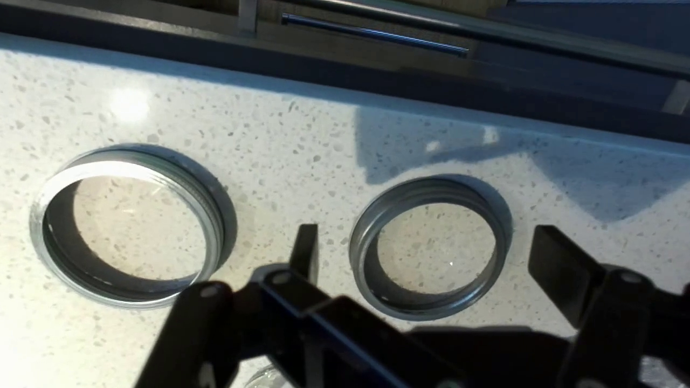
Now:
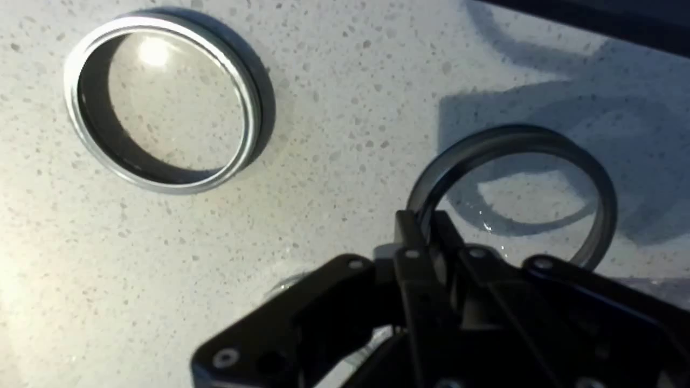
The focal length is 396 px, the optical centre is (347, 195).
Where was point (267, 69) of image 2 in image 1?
[225, 187]
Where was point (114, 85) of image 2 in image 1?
[79, 214]
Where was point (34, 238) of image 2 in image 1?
[10, 355]
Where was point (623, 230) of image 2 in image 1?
hidden
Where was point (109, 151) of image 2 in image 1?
[78, 271]
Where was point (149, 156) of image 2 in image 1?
[118, 271]
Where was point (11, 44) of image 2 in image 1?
out of view
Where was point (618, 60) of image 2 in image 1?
[551, 151]
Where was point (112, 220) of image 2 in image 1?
[86, 331]
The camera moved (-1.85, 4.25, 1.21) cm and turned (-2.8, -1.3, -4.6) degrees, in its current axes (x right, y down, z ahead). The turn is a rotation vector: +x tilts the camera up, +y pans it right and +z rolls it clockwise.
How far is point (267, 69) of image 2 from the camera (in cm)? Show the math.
Match in image 1: (225, 187)
Lens distortion: small
Without the rotation = (225, 187) rotated by (2.8, 1.3, 4.6) degrees = (236, 158)
Parallax in y = 158 - 69 = 89 px
Pixels from centre = 158 - 195 = -37 px
Depth = (focal length × move down - pixels from centre × move ahead) / parallax = (396 × 4.25 - (-37) × 1.21) / 89 = (1683 - (-44.77)) / 89 = 1727.77 / 89 = 19.4 cm
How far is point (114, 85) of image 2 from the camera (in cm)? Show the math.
Match in image 1: (79, 214)
Lens distortion: small
Without the rotation = (79, 214) rotated by (2.8, 1.3, 4.6) degrees = (92, 174)
Parallax in y = 174 - 85 = 89 px
Pixels from centre = 174 - 195 = -21 px
Depth = (focal length × move down - pixels from centre × move ahead) / parallax = (396 × 4.25 - (-21) × 1.21) / 89 = (1683 - (-25.41)) / 89 = 1708.41 / 89 = 19.2 cm
